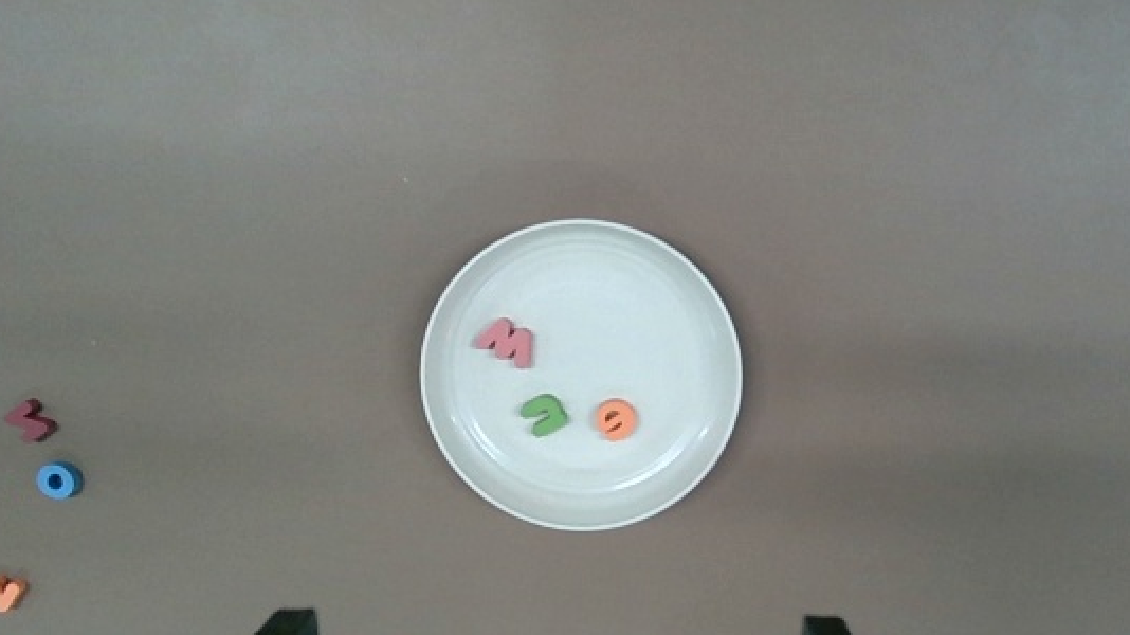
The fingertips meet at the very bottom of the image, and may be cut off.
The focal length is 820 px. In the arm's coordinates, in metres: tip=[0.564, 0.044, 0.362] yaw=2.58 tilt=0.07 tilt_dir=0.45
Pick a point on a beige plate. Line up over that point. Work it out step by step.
Beige plate: at (574, 280)
Spot straight below the gripper: (620, 328)
Gap right in the picture ≈ -0.028 m
Gap up in the picture ≈ 0.031 m
Picture right, in the arm's axes = (cos(yaw), sin(yaw)) = (cos(2.58), sin(2.58)) = (-0.846, 0.533)
Picture up, in the arm's axes = (-sin(yaw), cos(yaw)) = (-0.533, -0.846)
Move = gap right × picture right + gap up × picture up = -0.028 × (-0.846, 0.533) + 0.031 × (-0.533, -0.846) = (0.007, -0.041) m
Goal = tip + move = (0.564, 0.044) + (0.007, -0.041) = (0.571, 0.003) m
Length of the move = √(0.007² + (-0.041)²) = 0.042 m
Lined up before moving (within 0.02 m)? 0.042 ≥ 0.02, so no
